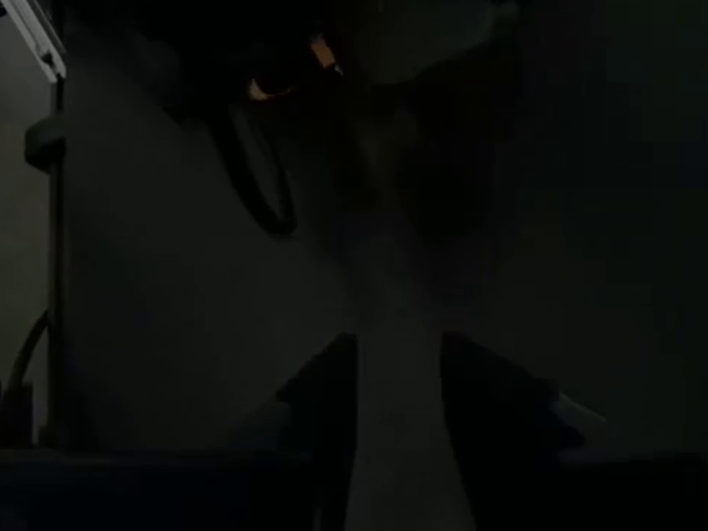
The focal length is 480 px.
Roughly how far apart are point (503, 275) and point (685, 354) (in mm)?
83

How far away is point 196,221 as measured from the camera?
301 millimetres

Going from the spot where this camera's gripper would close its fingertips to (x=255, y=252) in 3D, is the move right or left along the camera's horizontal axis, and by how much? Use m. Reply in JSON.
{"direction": "left", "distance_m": 0.067}

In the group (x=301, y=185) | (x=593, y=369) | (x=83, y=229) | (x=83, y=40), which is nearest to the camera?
(x=593, y=369)

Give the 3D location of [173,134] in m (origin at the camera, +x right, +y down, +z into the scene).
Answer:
(-0.125, -0.090, 0.329)

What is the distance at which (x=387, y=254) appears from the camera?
0.259 m

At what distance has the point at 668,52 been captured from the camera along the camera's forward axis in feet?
0.815

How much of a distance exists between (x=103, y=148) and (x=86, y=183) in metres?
0.029

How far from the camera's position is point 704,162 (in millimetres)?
227

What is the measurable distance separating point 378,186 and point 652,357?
0.158 meters

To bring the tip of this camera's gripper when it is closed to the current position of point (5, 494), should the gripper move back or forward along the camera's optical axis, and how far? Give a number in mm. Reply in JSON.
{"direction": "back", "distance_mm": 74}

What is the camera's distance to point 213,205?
0.302 meters

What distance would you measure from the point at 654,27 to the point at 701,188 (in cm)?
9.6

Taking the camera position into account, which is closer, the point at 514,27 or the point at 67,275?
the point at 514,27

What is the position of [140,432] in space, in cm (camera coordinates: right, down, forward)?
(-12.1, 9.5, 26.9)

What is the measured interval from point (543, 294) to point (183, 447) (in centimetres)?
20.4

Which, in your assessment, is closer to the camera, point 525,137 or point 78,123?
point 525,137

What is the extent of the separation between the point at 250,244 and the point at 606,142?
0.201 metres

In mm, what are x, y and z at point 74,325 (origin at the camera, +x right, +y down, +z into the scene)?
(-180, 38, 305)

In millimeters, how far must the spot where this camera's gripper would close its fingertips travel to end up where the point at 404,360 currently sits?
134

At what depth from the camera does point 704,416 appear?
0.197 m

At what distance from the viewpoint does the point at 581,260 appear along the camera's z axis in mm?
229

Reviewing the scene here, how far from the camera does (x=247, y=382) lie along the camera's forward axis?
25.9 centimetres

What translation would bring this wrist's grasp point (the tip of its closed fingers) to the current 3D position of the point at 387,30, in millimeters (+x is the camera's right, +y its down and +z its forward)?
(1, -95, 46)

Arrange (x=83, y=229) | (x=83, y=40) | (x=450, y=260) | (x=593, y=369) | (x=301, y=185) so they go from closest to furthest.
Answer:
(x=593, y=369)
(x=450, y=260)
(x=301, y=185)
(x=83, y=229)
(x=83, y=40)

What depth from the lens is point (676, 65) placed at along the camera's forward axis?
245 mm

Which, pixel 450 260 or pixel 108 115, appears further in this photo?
pixel 108 115
